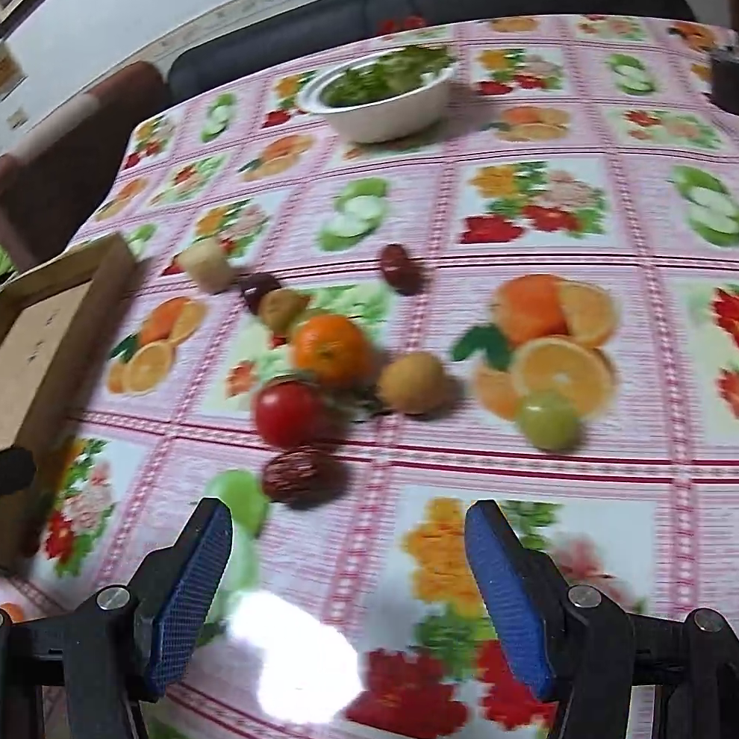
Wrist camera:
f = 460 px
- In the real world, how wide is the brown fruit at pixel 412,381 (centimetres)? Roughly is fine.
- 3 centimetres
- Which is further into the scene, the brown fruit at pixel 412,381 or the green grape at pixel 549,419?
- the brown fruit
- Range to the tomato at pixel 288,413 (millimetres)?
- 187 millimetres
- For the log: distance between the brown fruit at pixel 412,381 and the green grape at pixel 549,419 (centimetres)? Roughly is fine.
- 6 centimetres
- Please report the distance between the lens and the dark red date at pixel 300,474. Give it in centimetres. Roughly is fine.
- 18 centimetres
